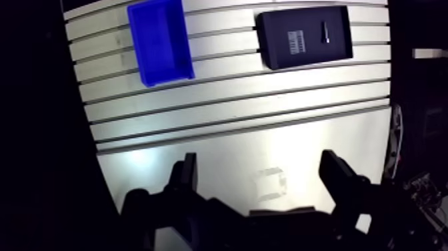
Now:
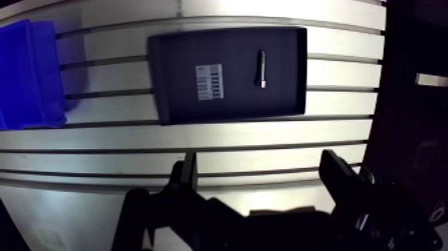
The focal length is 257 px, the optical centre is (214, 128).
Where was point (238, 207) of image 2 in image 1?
[318, 135]
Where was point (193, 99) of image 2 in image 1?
[288, 53]
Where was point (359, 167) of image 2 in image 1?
[388, 99]
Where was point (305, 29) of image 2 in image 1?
[346, 7]
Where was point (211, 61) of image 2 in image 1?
[296, 28]
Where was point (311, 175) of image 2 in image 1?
[361, 105]
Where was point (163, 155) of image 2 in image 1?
[267, 97]
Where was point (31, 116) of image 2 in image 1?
[160, 76]
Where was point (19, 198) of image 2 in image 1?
[126, 164]
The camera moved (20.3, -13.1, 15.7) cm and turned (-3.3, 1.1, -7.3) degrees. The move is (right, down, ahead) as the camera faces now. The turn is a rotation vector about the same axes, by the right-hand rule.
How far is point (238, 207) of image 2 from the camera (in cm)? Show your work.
Same point in image 1: (318, 135)
Lens distortion: too large to triangulate
Depth ≈ 45.3 cm
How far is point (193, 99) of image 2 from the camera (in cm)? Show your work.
Same point in image 1: (288, 53)
Lens distortion: too large to triangulate
Depth ≈ 36.5 cm
